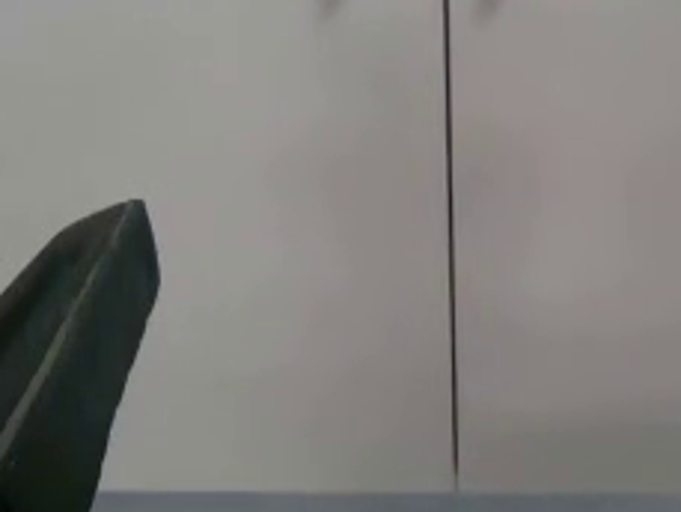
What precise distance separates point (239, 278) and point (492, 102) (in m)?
0.200

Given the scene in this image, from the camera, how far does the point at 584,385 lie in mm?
654

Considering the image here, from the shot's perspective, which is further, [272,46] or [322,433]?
[322,433]

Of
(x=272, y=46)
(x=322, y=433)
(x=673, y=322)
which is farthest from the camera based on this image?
(x=322, y=433)

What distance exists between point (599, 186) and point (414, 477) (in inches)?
11.57

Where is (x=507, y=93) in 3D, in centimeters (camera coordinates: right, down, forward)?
(9.0, -8.8, 51.7)

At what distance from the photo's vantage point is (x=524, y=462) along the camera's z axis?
712 millimetres

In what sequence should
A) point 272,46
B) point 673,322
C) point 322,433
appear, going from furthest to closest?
point 322,433, point 673,322, point 272,46

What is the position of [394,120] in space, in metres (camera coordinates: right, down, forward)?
(0.030, -0.075, 0.534)

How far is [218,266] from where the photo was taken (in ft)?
2.003

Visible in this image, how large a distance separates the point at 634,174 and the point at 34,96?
33.8 cm

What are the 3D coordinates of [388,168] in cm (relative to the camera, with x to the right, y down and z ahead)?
(2.7, -5.0, 55.4)

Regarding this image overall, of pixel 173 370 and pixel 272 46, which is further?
pixel 173 370

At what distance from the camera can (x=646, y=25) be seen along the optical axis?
1.591 ft

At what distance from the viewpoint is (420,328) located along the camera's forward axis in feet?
2.076

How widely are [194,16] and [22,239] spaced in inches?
7.64

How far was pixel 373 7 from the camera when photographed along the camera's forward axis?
49.4 cm

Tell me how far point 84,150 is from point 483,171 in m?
0.227

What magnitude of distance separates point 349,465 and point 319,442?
0.111 ft

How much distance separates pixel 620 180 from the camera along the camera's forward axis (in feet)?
1.792

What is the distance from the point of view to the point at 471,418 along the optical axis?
68.5 centimetres

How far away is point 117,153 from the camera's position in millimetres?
564
